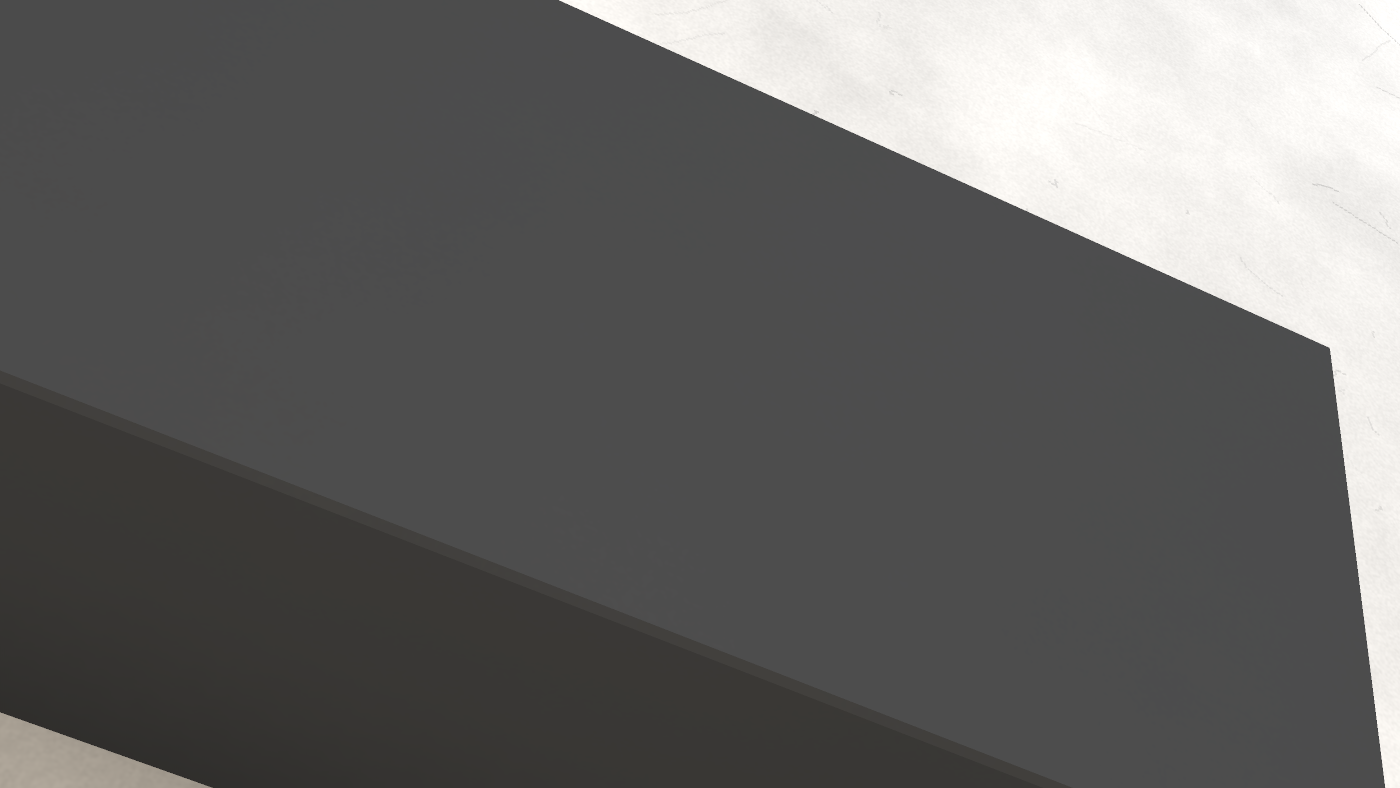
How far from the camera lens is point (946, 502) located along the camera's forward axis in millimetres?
199

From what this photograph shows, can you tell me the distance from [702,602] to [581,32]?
3.41 inches

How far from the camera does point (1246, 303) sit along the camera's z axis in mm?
362

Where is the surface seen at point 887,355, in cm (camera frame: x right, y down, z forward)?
(2.3, -0.5, 21.1)

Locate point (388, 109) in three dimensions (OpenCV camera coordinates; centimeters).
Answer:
(-3.7, -3.4, 20.4)

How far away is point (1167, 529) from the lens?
0.694 ft

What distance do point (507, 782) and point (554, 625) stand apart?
0.106 feet

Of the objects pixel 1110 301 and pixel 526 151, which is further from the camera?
pixel 1110 301

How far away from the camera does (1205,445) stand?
22.5cm

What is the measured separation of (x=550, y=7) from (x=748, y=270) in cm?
4.7

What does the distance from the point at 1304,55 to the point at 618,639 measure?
33.2 cm

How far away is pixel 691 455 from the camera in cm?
18.9

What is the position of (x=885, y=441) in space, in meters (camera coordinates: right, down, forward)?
(0.022, 0.006, 0.202)

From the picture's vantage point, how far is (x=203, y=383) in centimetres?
16.9

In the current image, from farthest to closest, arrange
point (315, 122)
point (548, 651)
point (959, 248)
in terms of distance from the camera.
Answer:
point (959, 248) > point (315, 122) > point (548, 651)

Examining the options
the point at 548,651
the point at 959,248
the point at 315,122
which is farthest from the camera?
the point at 959,248

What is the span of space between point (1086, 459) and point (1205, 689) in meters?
0.03

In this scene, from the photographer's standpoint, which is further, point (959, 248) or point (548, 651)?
point (959, 248)

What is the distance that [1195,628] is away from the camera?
0.665 ft

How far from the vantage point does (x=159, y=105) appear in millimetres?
190

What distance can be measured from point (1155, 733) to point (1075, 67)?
0.23 meters

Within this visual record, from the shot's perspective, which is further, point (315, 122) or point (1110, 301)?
point (1110, 301)

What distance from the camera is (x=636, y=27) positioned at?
0.34 m
